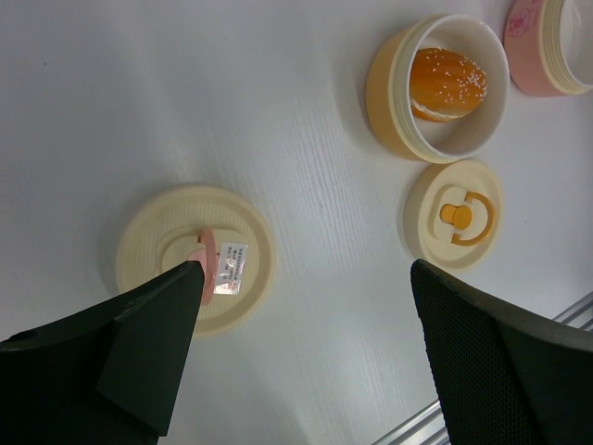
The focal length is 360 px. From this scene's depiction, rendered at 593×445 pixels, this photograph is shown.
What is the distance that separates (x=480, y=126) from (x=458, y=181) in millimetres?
54

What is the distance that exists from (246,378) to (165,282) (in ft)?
0.733

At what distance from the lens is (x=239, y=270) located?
0.272 metres

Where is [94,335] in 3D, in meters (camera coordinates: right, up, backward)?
(-0.044, -0.024, -0.076)

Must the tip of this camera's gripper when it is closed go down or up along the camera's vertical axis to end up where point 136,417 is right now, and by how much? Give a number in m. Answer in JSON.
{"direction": "down", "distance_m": 0.031}

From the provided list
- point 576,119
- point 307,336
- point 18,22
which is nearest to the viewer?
point 18,22

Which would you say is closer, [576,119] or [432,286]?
[432,286]

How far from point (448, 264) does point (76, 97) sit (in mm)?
345

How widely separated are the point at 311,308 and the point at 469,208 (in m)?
0.184

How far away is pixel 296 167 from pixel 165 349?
20.5 cm

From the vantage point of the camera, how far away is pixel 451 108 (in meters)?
0.287

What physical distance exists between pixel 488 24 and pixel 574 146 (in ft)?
0.651

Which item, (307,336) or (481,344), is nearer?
(481,344)

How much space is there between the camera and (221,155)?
268 millimetres

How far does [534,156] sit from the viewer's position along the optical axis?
1.334 feet

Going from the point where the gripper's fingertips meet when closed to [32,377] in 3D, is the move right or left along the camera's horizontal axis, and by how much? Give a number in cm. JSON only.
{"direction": "left", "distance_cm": 4.5}

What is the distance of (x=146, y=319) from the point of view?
9.9 centimetres

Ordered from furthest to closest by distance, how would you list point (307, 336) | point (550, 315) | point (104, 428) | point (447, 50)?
point (550, 315)
point (307, 336)
point (447, 50)
point (104, 428)

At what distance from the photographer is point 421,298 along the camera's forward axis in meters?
0.136

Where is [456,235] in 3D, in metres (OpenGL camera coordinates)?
(0.154, -0.013, -0.358)

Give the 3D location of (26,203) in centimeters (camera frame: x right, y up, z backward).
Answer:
(-17.3, 1.2, -22.5)

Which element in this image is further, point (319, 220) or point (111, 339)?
point (319, 220)

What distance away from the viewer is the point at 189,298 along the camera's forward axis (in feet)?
0.434

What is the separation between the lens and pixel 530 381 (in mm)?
69

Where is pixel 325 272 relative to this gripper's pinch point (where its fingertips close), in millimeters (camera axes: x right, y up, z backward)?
(21, -24, -173)

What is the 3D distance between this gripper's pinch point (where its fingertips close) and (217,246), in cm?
12.7

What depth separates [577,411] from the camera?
58 mm
